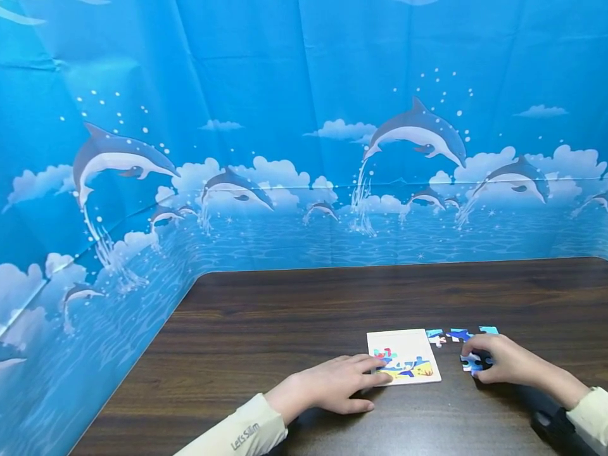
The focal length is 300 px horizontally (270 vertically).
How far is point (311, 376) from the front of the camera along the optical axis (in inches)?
16.21

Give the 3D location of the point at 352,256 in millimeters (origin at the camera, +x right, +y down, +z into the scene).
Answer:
(120, 78, 729)

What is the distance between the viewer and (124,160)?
0.604 m

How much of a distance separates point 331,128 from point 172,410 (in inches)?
23.15

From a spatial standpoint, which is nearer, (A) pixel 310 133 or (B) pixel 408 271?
(A) pixel 310 133

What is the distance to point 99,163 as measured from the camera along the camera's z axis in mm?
575

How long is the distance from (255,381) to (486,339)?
38.0 centimetres

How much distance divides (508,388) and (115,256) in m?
0.698

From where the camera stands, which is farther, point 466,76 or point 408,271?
point 408,271

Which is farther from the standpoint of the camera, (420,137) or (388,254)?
(388,254)

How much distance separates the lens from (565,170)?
1.707 ft

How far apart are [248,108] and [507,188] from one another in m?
0.539

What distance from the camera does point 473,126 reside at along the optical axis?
0.509m

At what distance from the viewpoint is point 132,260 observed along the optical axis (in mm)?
629

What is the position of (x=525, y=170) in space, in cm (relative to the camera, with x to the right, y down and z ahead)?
(43.5, -12.8, 53.4)

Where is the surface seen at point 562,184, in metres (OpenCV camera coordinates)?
(0.519, -0.098, 0.535)

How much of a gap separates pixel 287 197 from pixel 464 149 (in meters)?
0.377

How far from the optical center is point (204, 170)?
66.7 centimetres

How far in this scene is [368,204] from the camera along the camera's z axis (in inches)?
25.34

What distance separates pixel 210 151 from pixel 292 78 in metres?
0.232

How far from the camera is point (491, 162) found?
53.8 centimetres
